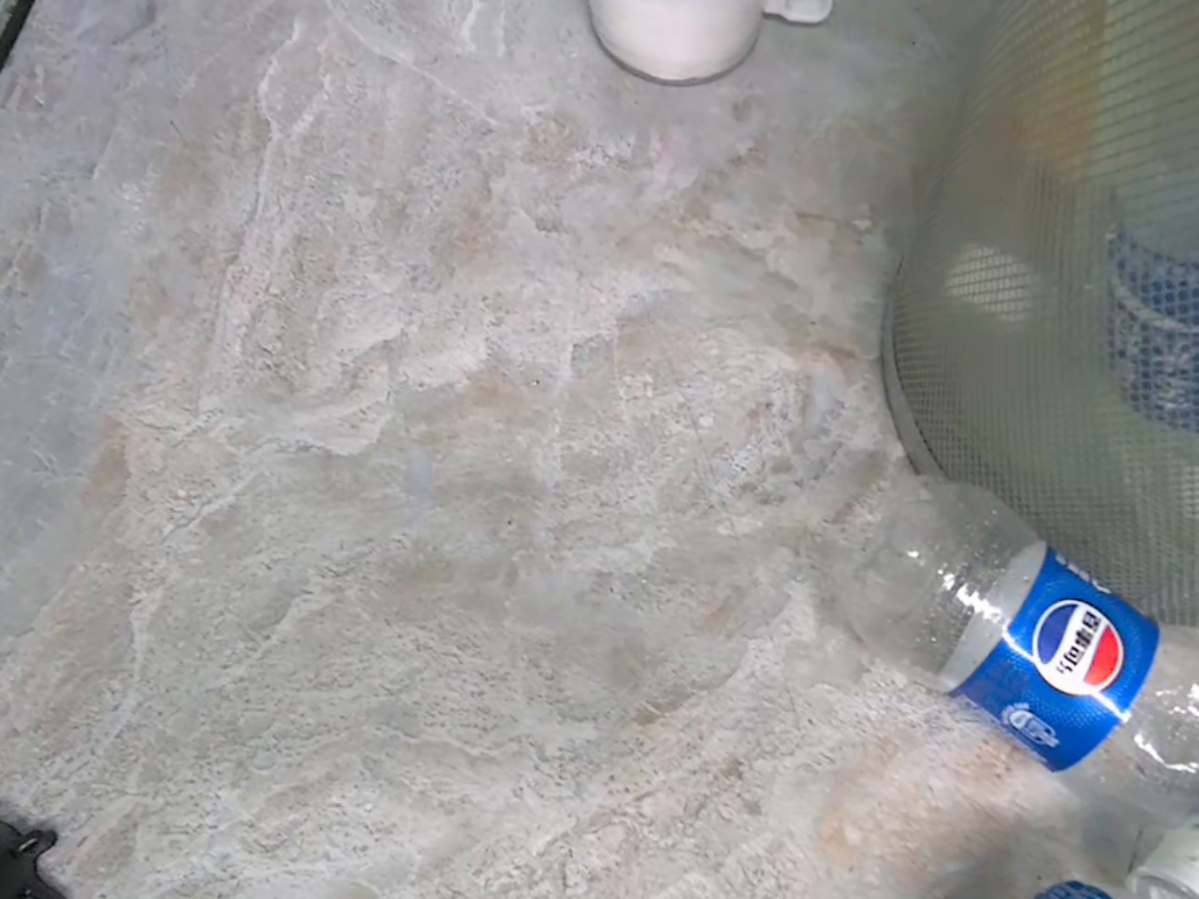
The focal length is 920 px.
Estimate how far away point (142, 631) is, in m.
0.318
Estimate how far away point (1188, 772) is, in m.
0.276
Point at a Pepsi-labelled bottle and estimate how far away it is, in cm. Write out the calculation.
Pixel: (965, 599)
Opposite edges: (1041, 760), (1139, 612)
Span in the image = sqrt((1139 - 1041)^2 + (760 - 612)^2) = 178 px
Physical span ≈ 5.3 cm
Depth = focal length * physical span / span in the image = 920 * 5.3 / 178 = 27.4 cm
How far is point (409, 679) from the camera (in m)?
0.318
